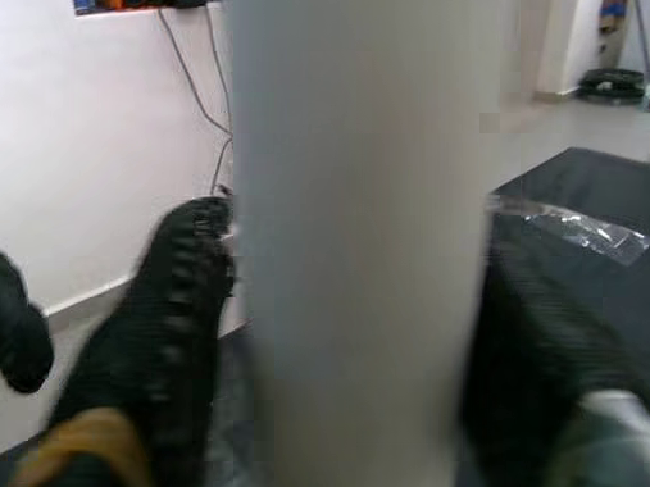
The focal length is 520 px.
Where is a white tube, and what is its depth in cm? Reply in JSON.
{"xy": [369, 21], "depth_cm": 5.5}
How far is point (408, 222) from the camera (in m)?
0.06
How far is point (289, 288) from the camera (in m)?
0.06
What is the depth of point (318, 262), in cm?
6.0
